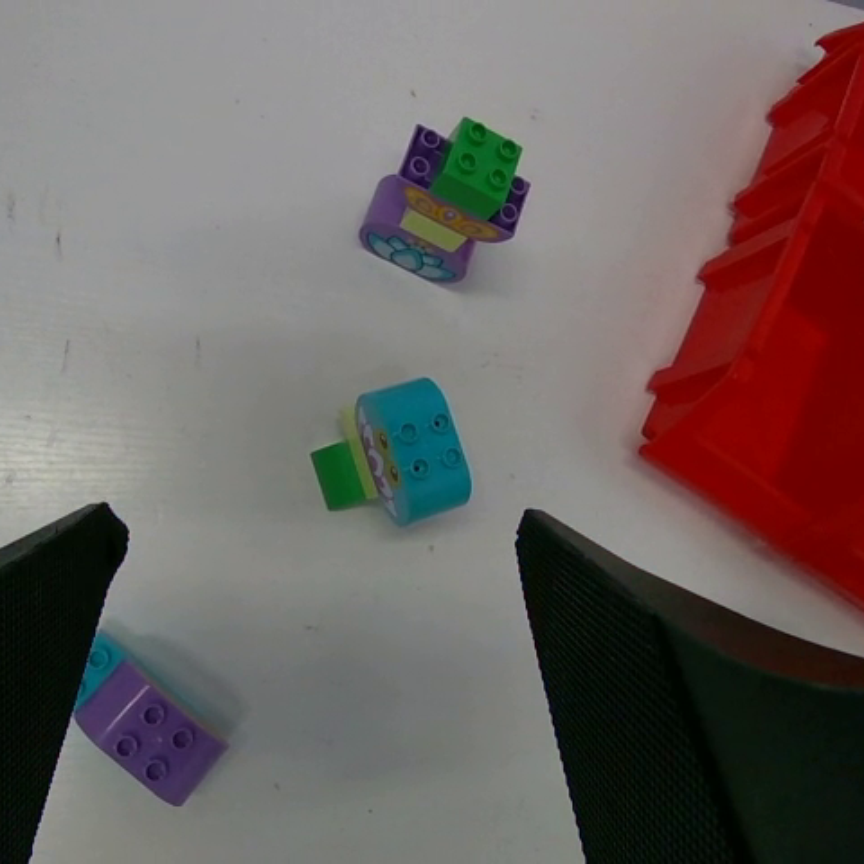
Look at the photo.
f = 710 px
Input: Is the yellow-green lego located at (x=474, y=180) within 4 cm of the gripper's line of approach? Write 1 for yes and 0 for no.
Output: 0
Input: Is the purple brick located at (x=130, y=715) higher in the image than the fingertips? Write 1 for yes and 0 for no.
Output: 0.
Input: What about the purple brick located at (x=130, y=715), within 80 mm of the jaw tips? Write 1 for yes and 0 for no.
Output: 0
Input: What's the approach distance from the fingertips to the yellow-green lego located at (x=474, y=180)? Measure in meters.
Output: About 0.205 m.
